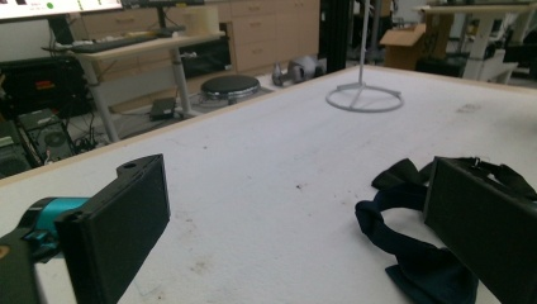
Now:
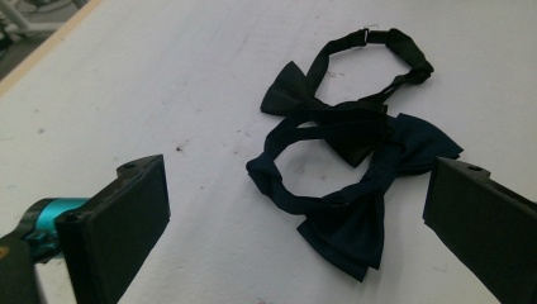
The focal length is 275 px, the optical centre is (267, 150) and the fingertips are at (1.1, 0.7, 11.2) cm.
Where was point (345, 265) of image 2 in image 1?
out of view
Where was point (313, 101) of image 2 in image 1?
[421, 186]
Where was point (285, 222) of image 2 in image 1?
[375, 261]
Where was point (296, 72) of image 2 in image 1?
[410, 166]
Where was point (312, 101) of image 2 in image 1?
[420, 186]
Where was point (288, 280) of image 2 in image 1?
out of view
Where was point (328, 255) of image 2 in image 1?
[415, 295]
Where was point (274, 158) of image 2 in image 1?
[379, 210]
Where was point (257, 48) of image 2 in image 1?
[377, 149]
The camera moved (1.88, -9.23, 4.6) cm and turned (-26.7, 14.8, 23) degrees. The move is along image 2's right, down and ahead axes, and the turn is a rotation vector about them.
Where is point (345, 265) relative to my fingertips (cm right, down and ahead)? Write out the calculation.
In image 1: out of view, so can't triangulate
Depth by eye ≈ 15.5 cm
Right of the camera = (x - centre x) · depth / focal length = (345 - 267) · 15.5 / 275 = 4.4 cm
Down from the camera = (y - centre y) · depth / focal length = (265 - 150) · 15.5 / 275 = 6.5 cm
Offset = (right, down, depth) - fingertips = (4.4, 6.5, 15.5) - (1.1, 0.7, 11.2) = (3.3, 5.8, 4.3) cm
Between the fingers? no
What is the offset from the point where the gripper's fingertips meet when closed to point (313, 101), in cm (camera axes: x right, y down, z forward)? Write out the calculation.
In image 1: (421, 186)
Lens distortion: small
With the camera's turn undone = (421, 186) rotated by (26.7, -14.8, -23) degrees = (324, 9)
Parallax in y = 9 - 101 = -92 px
Pixels from centre = 9 - 150 = -141 px
Depth = (focal length · move down - pixels from centre · move ahead) / parallax = (275 · (-9.23) - (-141) · 4.6) / (-92) = (-2538.25 - (-648.6)) / (-92) = -1889.65 / (-92) = 20.5 cm
Right of the camera = (x - centre x) · depth / focal length = (313 - 267) · 20.5 / 275 = 3.4 cm
Down from the camera = (y - centre y) · depth / focal length = (101 - 150) · 20.5 / 275 = -3.7 cm
Offset = (right, down, depth) - fingertips = (3.4, -3.7, 20.5) - (1.1, 0.7, 11.2) = (2.3, -4.4, 9.3) cm
Between the fingers? no
